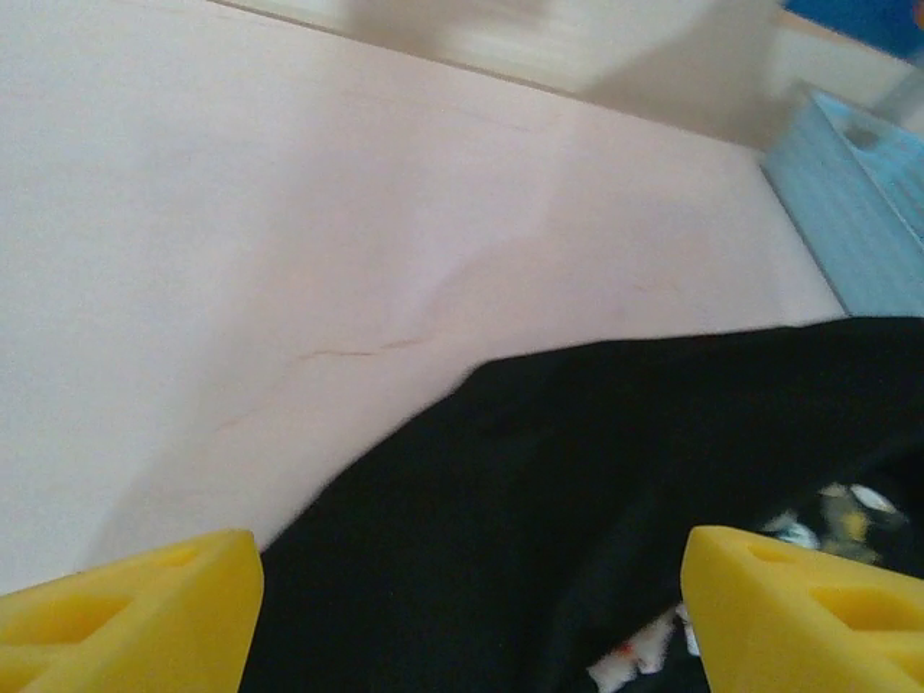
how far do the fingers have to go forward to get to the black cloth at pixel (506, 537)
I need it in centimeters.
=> 11.1 centimeters
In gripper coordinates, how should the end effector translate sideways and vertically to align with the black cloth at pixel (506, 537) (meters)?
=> right by 0.016 meters, down by 0.105 meters
